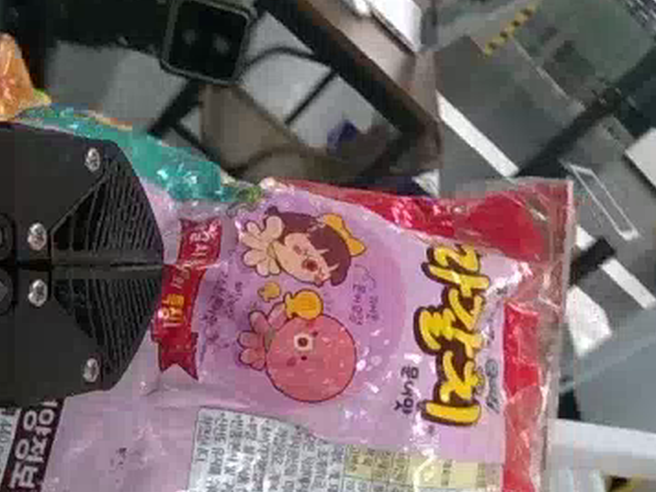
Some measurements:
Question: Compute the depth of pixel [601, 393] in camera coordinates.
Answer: approx. 81.7 inches

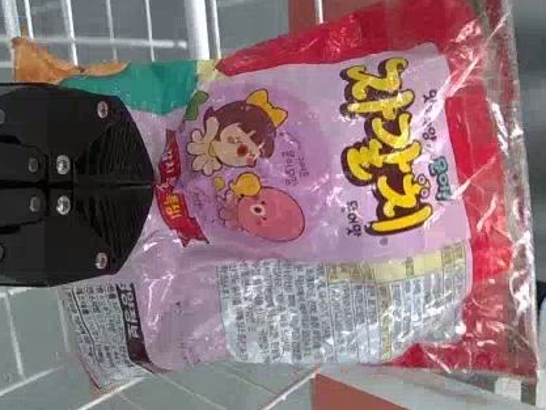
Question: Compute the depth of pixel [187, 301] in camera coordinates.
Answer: approx. 8.1 inches

